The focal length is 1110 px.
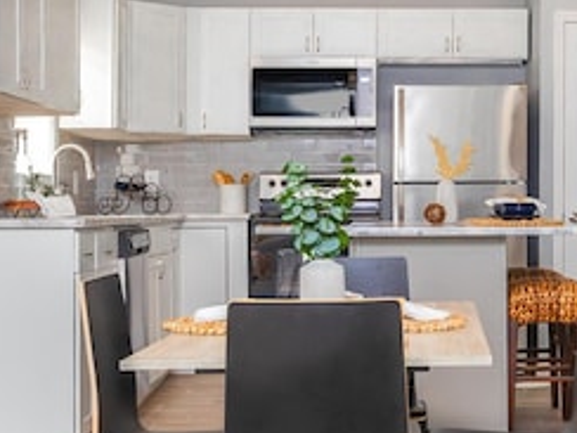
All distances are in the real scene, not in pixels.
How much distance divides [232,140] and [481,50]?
61.3 inches

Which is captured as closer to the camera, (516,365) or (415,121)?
(516,365)

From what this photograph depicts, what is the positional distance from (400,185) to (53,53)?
2.30 meters

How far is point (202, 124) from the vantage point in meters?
6.41

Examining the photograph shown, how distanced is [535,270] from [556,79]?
1.34m

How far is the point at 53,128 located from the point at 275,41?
147 centimetres

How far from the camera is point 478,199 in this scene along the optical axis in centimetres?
606

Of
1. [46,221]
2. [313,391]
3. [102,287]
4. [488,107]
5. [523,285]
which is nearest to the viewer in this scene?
[313,391]

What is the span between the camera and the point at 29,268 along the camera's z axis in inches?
153

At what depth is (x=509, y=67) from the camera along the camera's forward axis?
644cm

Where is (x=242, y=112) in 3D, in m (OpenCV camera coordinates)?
(-0.26, -0.60, 6.38)

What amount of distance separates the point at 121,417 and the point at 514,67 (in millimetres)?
4329

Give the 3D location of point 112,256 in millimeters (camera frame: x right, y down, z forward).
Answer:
(-702, 160, 4456)

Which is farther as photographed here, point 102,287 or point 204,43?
point 204,43

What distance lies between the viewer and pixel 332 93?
633cm

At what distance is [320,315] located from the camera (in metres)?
2.02

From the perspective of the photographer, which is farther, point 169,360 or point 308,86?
point 308,86

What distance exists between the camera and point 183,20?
20.9 ft

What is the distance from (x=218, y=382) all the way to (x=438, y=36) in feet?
7.56

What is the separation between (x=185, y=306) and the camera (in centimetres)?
608

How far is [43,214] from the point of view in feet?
15.5

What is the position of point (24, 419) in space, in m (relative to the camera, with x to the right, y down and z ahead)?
(-0.91, 0.70, 3.86)

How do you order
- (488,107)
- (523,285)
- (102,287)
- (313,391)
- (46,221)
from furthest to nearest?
(488,107) → (523,285) → (46,221) → (102,287) → (313,391)
